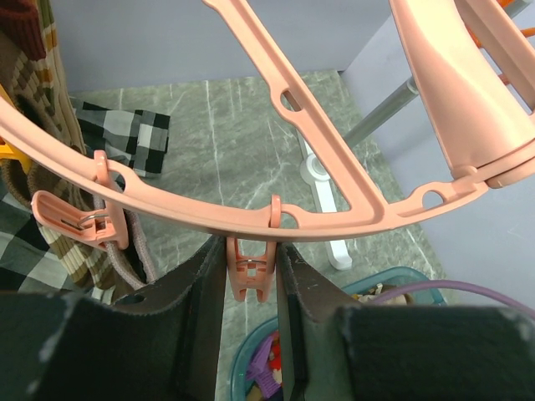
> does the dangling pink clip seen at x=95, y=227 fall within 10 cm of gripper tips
Yes
